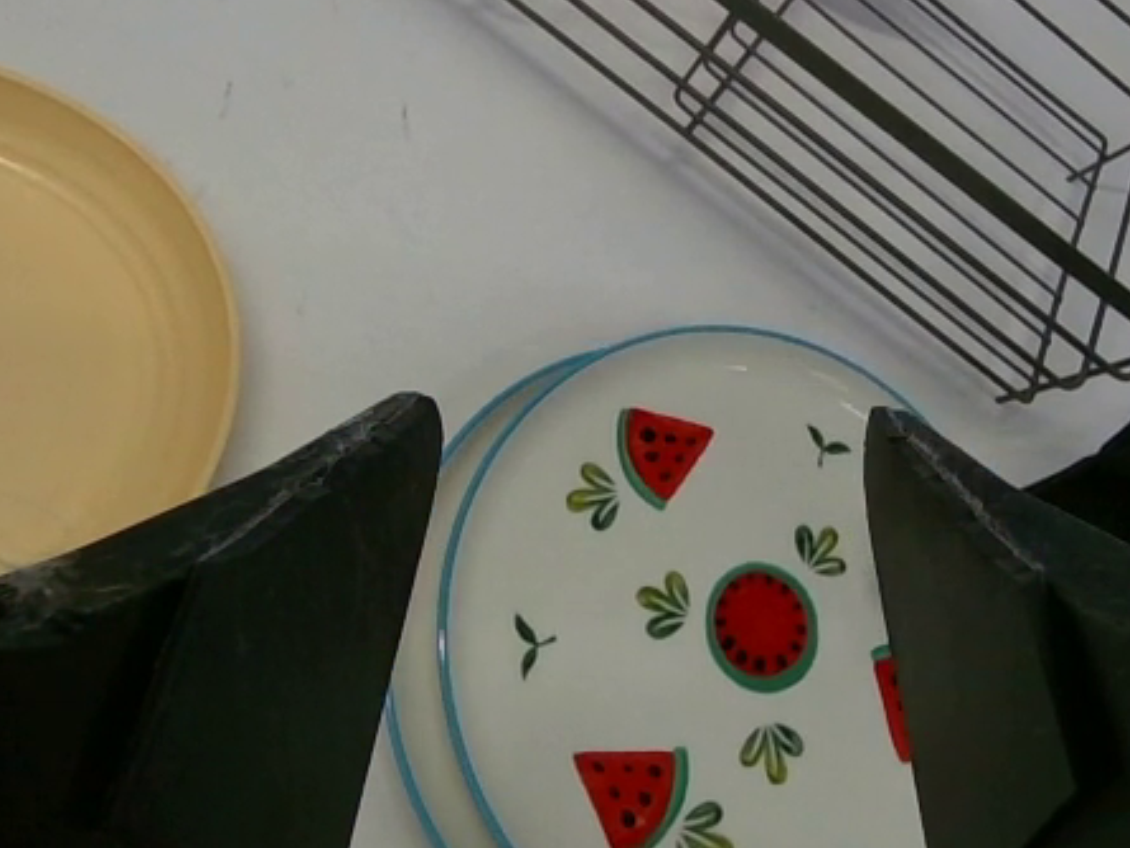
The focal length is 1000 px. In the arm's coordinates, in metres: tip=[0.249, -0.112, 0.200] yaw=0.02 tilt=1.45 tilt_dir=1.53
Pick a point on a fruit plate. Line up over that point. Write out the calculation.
Fruit plate: pixel (671, 709)
Where the gripper would land: (383, 665)
Offset right in the picture ≈ 0.092 m
Offset up in the picture ≈ -0.004 m
Picture right, in the arm's axes = (cos(yaw), sin(yaw)) = (cos(0.02), sin(0.02)) = (1.000, 0.020)
Picture up, in the arm's axes = (-sin(yaw), cos(yaw)) = (-0.020, 1.000)
Move = offset right · picture right + offset up · picture up = 0.092 · (1.000, 0.020) + (-0.004) · (-0.020, 1.000) = (0.092, -0.002) m
Target = tip + move = (0.249, -0.112) + (0.092, -0.002) = (0.341, -0.114) m
Distance to move = √(0.092² + (-0.002)²) = 0.092 m
Lined up before moving (within 0.02 m)? 0.092 ≥ 0.02, so no
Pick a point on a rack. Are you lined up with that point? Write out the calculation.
Rack: pixel (958, 112)
Where the gripper would land: (383, 665)
Offset right in the picture ≈ 0.258 m
Offset up in the picture ≈ 0.319 m
Picture right, in the arm's axes = (cos(yaw), sin(yaw)) = (cos(0.02), sin(0.02)) = (1.000, 0.020)
Picture up, in the arm's axes = (-sin(yaw), cos(yaw)) = (-0.020, 1.000)
Move = offset right · picture right + offset up · picture up = 0.258 · (1.000, 0.020) + 0.319 · (-0.020, 1.000) = (0.252, 0.324) m
Target = tip + move = (0.249, -0.112) + (0.252, 0.324) = (0.501, 0.212) m
Distance to move = √(0.252² + 0.324²) = 0.410 m
Lined up (within 0.02 m)? 0.410 ≥ 0.02, so no
